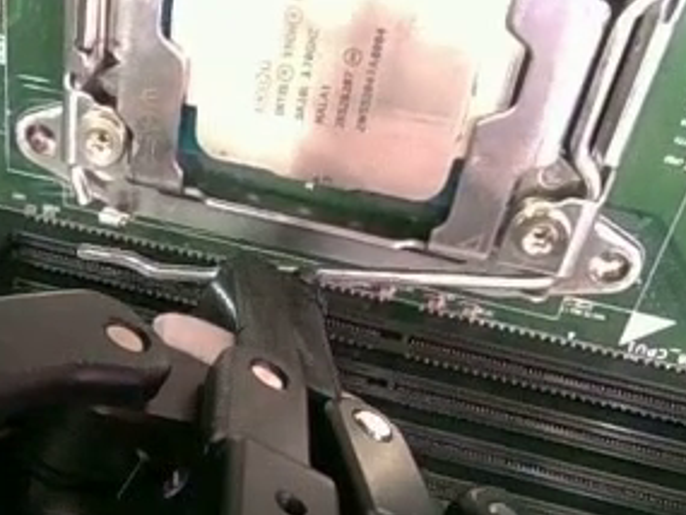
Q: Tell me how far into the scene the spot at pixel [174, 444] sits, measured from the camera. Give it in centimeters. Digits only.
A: 11.4
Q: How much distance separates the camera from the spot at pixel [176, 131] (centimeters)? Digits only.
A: 14.9
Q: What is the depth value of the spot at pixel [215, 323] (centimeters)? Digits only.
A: 14.7
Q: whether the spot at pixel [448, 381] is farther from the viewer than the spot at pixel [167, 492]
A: yes
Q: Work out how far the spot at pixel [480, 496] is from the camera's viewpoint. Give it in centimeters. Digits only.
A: 12.6
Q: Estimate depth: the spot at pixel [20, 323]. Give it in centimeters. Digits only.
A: 10.3
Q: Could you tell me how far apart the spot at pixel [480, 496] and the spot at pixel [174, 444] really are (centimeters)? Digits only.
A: 4.1
